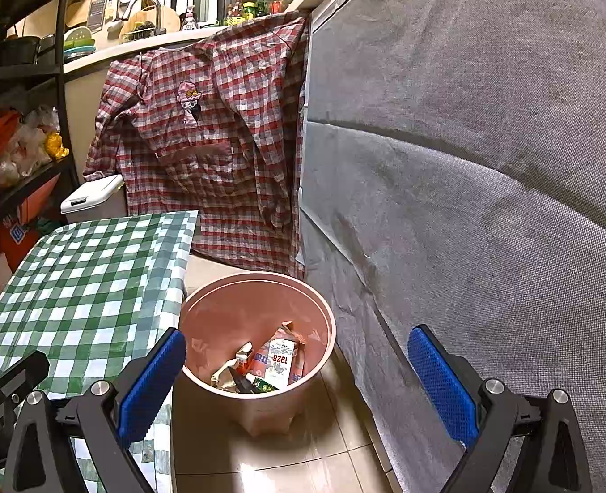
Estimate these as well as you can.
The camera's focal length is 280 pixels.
[request] What distance is pixel (239, 458) from the camera at?
[reply] 41.8 cm
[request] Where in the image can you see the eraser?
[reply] Can't see any eraser
[request] Find the grey cloth and give the pixel.
[reply] (476, 186)
